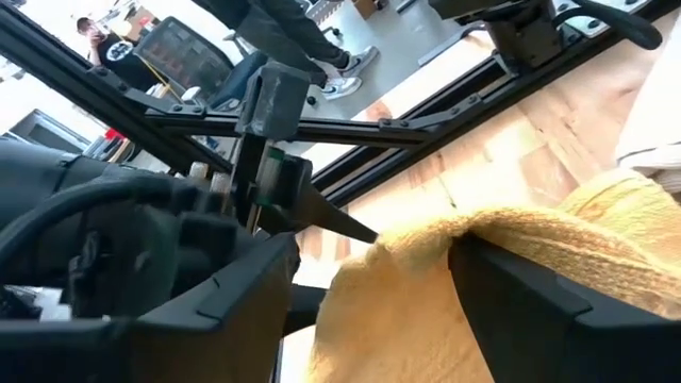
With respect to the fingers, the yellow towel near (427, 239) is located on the right.
